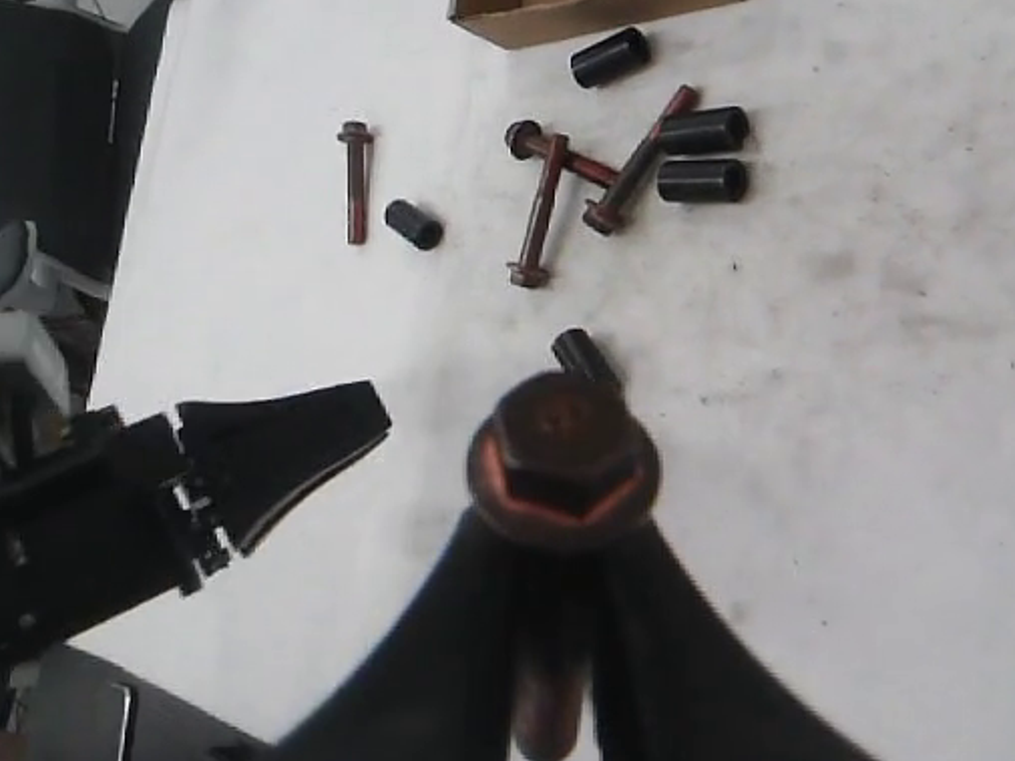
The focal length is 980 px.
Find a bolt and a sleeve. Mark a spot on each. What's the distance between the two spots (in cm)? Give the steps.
Bolt: pixel (561, 458), depth ≈ 9.9 cm
Sleeve: pixel (415, 223), depth ≈ 51.6 cm
Difference in the image plane ≈ 9.6 cm
Depth difference = 51.6 - 9.9 = 41.7 cm
Distance = sqrt(difference in the image plane^2 + depth difference^2) = sqrt(9.6^2 + 41.7^2) = 42.8 cm
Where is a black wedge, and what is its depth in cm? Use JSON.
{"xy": [290, 446], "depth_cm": 36.6}
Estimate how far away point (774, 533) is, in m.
0.36
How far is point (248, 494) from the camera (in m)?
0.35
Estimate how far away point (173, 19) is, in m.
0.80
